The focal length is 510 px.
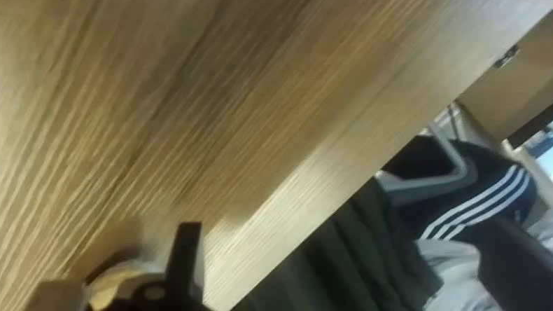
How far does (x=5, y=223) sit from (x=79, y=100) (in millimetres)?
68

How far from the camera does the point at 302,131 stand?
23.2 centimetres

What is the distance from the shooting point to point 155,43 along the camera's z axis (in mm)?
159

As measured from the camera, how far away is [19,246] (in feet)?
0.686

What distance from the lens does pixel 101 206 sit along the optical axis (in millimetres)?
211

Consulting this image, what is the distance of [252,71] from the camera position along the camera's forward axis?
0.187 m

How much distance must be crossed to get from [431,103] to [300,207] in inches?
3.56

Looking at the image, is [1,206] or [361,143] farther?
[361,143]

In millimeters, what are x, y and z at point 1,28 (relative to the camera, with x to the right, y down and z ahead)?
(-72, -33, 135)

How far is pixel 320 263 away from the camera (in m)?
0.821

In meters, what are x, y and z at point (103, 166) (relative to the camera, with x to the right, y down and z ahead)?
(-0.066, 0.004, 0.193)

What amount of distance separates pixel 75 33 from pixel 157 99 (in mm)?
39

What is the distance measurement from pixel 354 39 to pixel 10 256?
0.546ft

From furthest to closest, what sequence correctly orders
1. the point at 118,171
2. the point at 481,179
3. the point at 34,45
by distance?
the point at 481,179, the point at 118,171, the point at 34,45

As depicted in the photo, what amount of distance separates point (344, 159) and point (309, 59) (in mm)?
86

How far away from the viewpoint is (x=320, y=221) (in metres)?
0.320

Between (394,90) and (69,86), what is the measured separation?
0.465 ft

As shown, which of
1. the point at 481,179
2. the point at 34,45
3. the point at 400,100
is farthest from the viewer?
the point at 481,179

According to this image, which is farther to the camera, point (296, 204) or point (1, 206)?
point (296, 204)

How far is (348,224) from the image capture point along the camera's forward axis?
0.834 metres

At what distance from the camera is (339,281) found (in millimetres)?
802

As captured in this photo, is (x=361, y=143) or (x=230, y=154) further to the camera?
(x=361, y=143)

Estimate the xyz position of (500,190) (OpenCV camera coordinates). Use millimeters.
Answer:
(443, 71, 1033)
